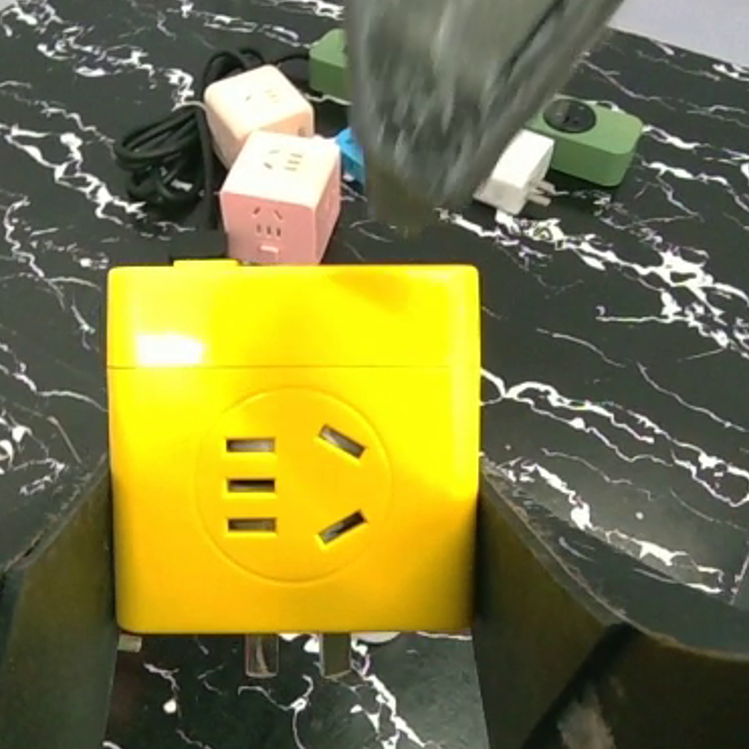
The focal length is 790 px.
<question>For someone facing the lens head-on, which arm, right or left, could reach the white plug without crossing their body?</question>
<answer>left</answer>
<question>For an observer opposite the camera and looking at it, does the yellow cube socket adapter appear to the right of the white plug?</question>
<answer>yes</answer>
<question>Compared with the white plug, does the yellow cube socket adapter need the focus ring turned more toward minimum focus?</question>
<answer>yes</answer>
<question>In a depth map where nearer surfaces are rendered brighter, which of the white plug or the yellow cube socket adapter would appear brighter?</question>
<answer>the yellow cube socket adapter</answer>
